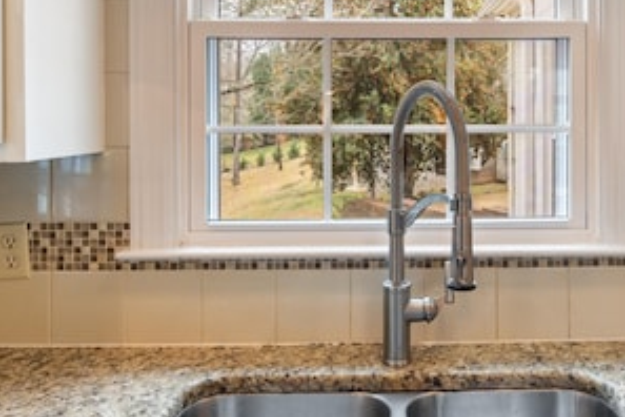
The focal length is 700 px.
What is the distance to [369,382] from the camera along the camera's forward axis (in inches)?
52.7

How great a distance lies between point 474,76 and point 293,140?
434mm

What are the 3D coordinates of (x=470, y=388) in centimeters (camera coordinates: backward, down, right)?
(-133, 33, 30)

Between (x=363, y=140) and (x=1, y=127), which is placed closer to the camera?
(x=1, y=127)

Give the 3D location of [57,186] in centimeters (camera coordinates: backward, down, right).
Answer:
(-153, -5, -52)

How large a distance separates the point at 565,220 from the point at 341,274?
0.51 m

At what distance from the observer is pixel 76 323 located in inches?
61.3

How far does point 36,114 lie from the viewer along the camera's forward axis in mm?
1245

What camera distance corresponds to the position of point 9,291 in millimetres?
1563

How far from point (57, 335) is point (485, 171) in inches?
38.3

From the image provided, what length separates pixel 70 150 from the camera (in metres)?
1.38

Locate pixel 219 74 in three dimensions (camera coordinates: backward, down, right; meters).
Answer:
(-1.58, -0.30, -0.20)

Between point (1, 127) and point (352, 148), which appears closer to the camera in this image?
point (1, 127)

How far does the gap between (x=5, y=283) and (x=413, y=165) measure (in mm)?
890

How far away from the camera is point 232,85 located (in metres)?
1.58

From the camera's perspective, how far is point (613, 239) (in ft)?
4.78

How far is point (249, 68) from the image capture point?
1.58 metres

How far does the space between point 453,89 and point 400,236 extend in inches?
16.3

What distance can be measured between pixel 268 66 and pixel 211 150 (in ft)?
0.74

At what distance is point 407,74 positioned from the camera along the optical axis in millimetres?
1545
